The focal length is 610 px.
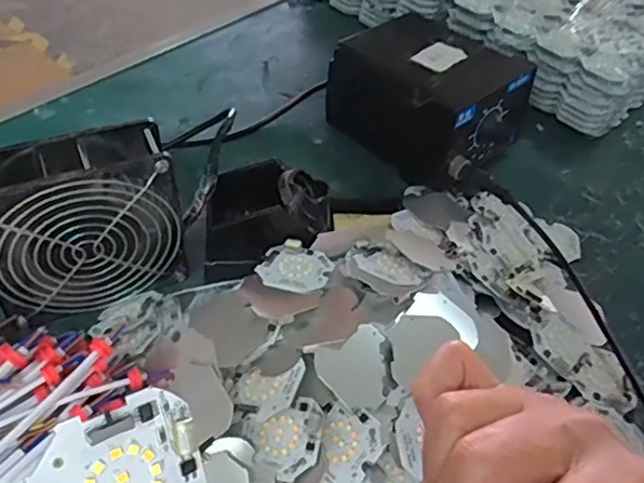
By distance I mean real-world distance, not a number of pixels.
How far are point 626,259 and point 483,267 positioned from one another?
0.482 feet

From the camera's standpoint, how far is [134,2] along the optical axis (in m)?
1.96

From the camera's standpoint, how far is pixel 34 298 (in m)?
0.39

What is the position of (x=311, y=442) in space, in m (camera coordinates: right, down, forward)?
(-0.006, 0.113, 0.344)

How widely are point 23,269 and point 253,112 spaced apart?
0.28 m

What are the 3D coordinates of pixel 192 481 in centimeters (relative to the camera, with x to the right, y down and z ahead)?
(-4.0, 7.4, 18.8)

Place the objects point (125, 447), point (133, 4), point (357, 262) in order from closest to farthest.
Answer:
point (125, 447) → point (357, 262) → point (133, 4)

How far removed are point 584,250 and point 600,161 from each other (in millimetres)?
117

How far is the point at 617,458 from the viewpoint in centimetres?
19.5

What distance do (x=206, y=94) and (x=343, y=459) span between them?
387mm

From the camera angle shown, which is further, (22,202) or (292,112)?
(292,112)

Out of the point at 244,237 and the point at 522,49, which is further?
the point at 522,49

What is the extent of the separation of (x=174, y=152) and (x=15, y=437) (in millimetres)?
278

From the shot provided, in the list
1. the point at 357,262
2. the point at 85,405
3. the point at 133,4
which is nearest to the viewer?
the point at 85,405

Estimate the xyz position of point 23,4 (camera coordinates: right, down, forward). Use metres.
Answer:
(-1.039, -0.823, 2.135)

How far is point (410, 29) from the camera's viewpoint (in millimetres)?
536

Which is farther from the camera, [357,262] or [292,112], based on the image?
[292,112]

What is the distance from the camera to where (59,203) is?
0.35m

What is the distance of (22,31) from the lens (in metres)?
1.90

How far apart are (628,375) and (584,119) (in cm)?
26.8

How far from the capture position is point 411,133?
504mm

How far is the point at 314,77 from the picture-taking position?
2.046 feet

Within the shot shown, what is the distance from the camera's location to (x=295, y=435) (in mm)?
348
